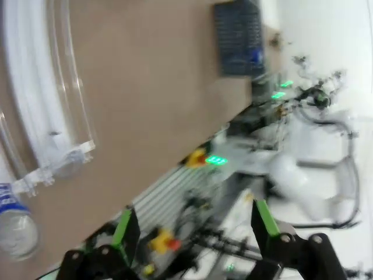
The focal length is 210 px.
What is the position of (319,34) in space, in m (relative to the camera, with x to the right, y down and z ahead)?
(2.327, -1.917, 2.866)

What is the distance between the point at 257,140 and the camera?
283.5cm

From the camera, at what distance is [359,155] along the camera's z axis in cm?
333.2

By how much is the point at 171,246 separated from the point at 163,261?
0.171 metres

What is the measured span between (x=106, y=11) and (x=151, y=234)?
0.690 meters

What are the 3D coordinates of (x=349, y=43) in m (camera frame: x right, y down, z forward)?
(2.843, -1.740, 2.616)

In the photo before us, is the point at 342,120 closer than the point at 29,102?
No

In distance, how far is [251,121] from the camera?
266.6cm

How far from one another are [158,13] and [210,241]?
97.6cm

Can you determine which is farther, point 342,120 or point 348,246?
point 348,246

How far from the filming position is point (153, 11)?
409 millimetres

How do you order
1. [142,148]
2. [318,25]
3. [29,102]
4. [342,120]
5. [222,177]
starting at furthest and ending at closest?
[318,25] → [222,177] → [342,120] → [142,148] → [29,102]

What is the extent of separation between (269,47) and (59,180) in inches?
88.70

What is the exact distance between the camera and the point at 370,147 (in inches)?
122.66

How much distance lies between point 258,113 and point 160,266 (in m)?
2.259

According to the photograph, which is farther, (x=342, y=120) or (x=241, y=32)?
(x=342, y=120)

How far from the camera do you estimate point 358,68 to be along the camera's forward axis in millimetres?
2717

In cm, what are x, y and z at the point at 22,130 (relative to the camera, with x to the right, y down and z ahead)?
(-22.8, -1.8, 22.8)

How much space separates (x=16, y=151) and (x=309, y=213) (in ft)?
3.185

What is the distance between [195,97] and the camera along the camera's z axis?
609 mm

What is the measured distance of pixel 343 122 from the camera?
715 mm

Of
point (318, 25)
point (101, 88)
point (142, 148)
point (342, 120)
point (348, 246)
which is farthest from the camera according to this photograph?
point (318, 25)

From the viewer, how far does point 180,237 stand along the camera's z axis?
2.907 ft
